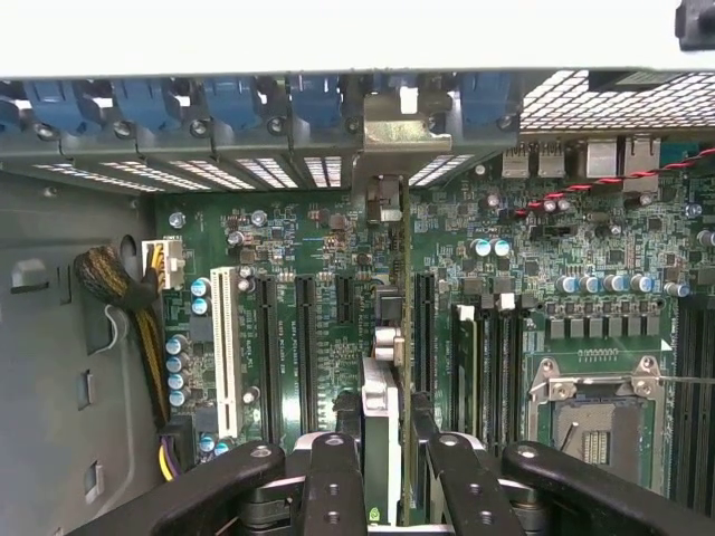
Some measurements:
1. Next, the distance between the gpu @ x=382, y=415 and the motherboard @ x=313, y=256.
0.113m
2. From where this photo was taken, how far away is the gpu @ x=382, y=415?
0.131m
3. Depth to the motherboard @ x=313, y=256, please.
0.228m
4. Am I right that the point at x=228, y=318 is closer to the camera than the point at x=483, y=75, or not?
no
